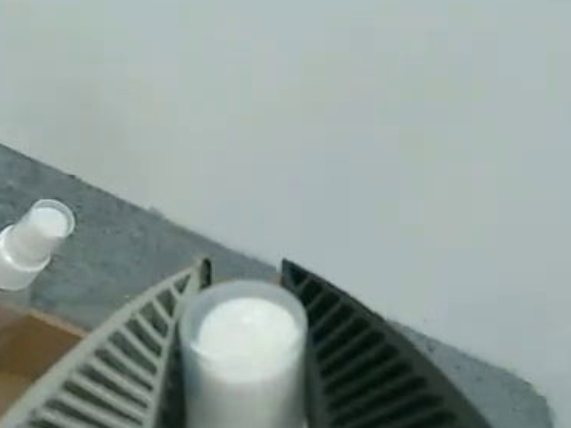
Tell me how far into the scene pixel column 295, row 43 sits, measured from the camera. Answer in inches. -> 18.2 in
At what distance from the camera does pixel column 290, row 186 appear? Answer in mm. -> 559 mm
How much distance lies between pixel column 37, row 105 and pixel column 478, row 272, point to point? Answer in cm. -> 42.6 cm
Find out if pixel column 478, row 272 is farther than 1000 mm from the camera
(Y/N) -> N
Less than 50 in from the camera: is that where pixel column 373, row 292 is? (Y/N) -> Y
